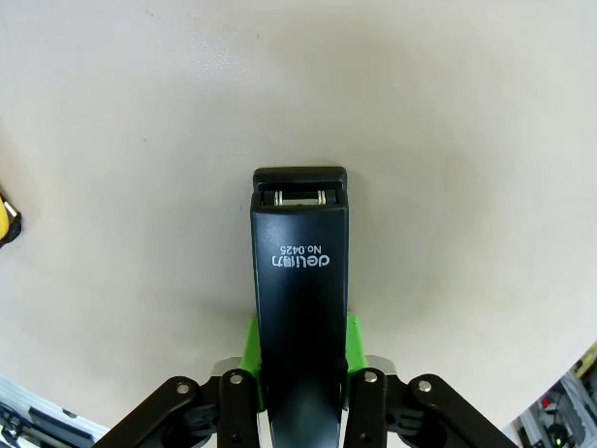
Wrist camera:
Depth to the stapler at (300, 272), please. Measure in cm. ~9 cm.
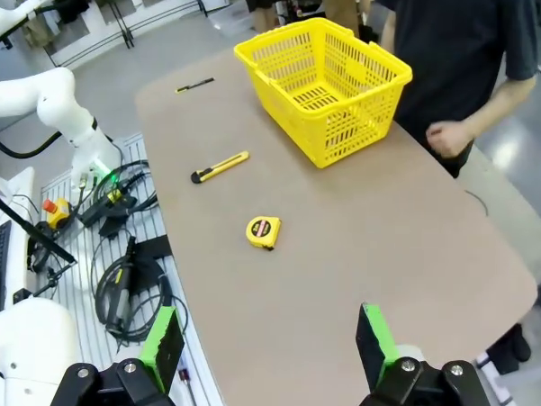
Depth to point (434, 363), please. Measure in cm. ~43 cm.
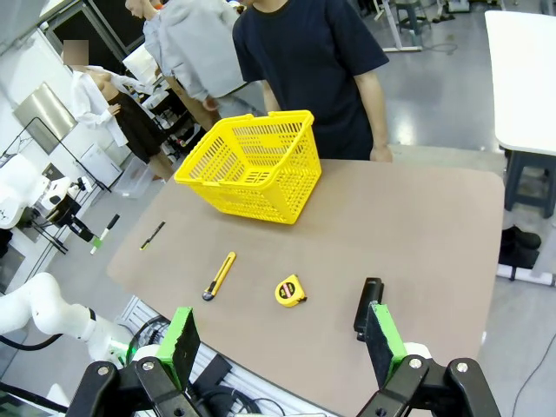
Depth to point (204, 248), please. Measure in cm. ~89 cm.
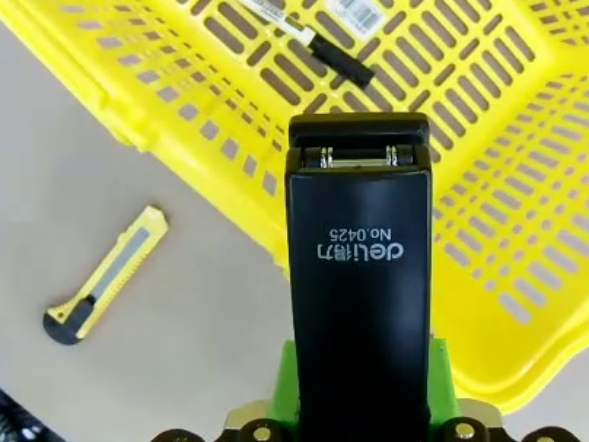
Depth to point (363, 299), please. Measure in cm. ~9 cm.
